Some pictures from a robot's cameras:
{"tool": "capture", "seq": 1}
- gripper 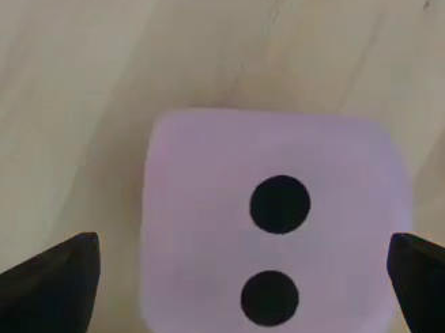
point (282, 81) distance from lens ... 20.9 cm
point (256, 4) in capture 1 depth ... 20.3 cm
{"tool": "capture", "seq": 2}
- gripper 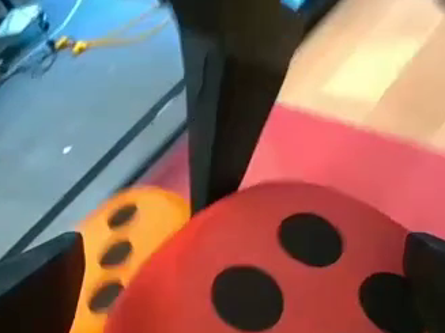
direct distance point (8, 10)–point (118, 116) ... 184.6 cm
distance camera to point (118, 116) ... 202.9 cm
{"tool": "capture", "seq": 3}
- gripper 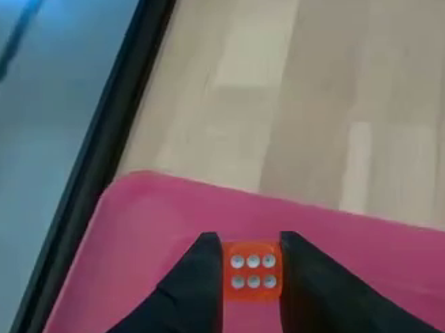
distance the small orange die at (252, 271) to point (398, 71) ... 23.4 cm
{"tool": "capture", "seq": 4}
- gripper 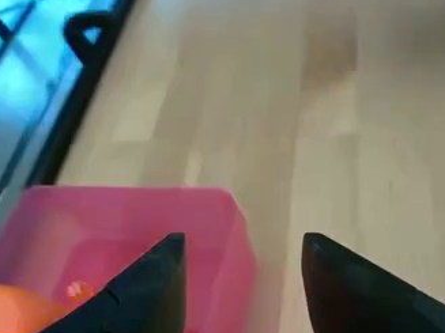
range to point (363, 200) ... 31.7 cm
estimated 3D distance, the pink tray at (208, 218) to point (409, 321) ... 24.3 cm
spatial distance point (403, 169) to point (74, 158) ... 31.5 cm
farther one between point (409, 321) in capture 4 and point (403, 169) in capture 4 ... point (403, 169) in capture 4
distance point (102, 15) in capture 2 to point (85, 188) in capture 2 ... 155.6 cm
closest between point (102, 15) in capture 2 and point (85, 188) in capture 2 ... point (85, 188) in capture 2
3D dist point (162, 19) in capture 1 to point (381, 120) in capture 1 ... 11.4 cm
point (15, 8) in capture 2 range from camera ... 319.6 cm
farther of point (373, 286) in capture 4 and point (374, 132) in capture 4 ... point (374, 132) in capture 4
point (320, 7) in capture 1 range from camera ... 20.6 cm
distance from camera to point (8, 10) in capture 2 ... 318.5 cm
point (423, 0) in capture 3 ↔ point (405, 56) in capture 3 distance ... 4.8 cm
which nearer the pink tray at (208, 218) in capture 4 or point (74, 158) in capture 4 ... the pink tray at (208, 218) in capture 4
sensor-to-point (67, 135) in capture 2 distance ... 207.2 cm
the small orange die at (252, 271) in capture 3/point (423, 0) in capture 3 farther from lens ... point (423, 0) in capture 3
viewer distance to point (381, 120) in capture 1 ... 21.7 cm
